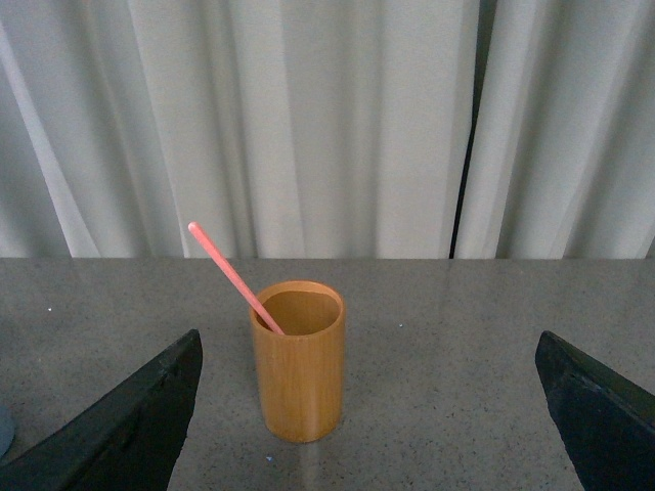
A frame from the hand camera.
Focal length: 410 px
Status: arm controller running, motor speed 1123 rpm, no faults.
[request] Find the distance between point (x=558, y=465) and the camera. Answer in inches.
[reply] 13.9 inches
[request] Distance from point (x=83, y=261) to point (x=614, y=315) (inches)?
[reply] 31.2 inches
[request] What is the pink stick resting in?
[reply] An orange-brown cup
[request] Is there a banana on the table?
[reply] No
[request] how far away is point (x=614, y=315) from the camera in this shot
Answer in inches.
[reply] 20.9 inches
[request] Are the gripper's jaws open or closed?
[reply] The gripper is open, with its two dark jaws far apart.
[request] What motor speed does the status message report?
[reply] 1123 rpm
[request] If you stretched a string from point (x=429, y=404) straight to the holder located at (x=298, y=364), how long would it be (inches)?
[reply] 6.6 inches
